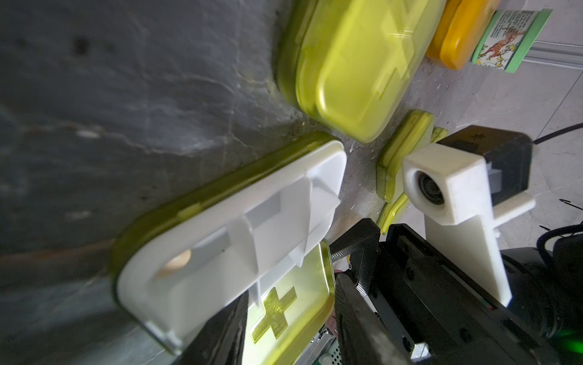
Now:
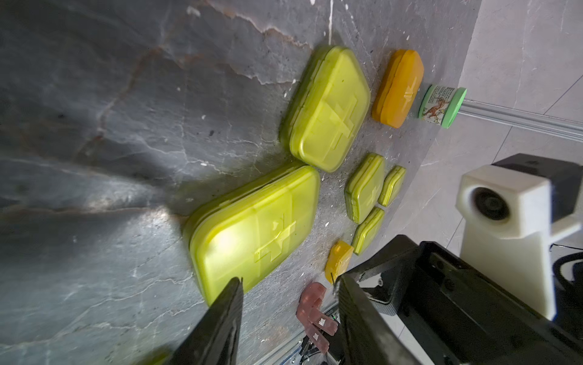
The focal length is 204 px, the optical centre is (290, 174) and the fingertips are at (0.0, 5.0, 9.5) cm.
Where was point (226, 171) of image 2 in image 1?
[165, 147]
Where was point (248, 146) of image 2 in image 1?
[208, 91]
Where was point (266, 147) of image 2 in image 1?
[252, 94]
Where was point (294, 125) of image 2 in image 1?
[305, 41]
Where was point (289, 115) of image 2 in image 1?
[294, 20]
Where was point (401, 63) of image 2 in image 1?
out of view
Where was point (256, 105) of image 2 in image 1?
out of view
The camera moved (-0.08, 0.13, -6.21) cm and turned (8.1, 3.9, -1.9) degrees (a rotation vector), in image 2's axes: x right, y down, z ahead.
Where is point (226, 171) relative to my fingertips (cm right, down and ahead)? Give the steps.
Match in image 1: (165, 147)
Lens distortion: small
Without the rotation = (165, 147) rotated by (-8.1, -3.9, 1.9) degrees = (147, 171)
Shift in x = 147 − 226 = -79 px
Pixels from centre = 147 − 290 = -143 px
Depth = (focal length × move right − pixels from centre × move ahead) / shift = (204 × (-0.08) − (-143) × (-6.21)) / (-79) = (-16.32 − 888.03) / (-79) = -904.35 / (-79) = 11.4 cm
Right of the camera = (x − centre x) × depth / focal length = (226 − 290) × 11.4 / 204 = -3.6 cm
Down from the camera = (y − centre y) × depth / focal length = (171 − 174) × 11.4 / 204 = -0.2 cm
From the fingertips = (right, down, depth) − fingertips = (-3.6, -0.2, 11.4) − (0.0, 5.0, 9.5) = (-3.6, -5.2, 1.9) cm
Between the fingers? no
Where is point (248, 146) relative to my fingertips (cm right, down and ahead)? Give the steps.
Match in image 1: (208, 91)
Lens distortion: small
Without the rotation = (208, 91) rotated by (-8.1, -3.9, 1.9) degrees = (198, 118)
Shift in x = 198 − 248 = -50 px
Pixels from centre = 198 − 290 = -92 px
Depth = (focal length × move right − pixels from centre × move ahead) / shift = (204 × (-0.08) − (-92) × (-6.21)) / (-50) = (-16.32 − 571.32) / (-50) = -587.64 / (-50) = 11.8 cm
Right of the camera = (x − centre x) × depth / focal length = (248 − 290) × 11.8 / 204 = -2.4 cm
Down from the camera = (y − centre y) × depth / focal length = (146 − 174) × 11.8 / 204 = -1.6 cm
From the fingertips = (right, down, depth) − fingertips = (-2.4, -1.6, 11.8) − (0.0, 5.0, 9.5) = (-2.4, -6.6, 2.3) cm
Between the fingers? no
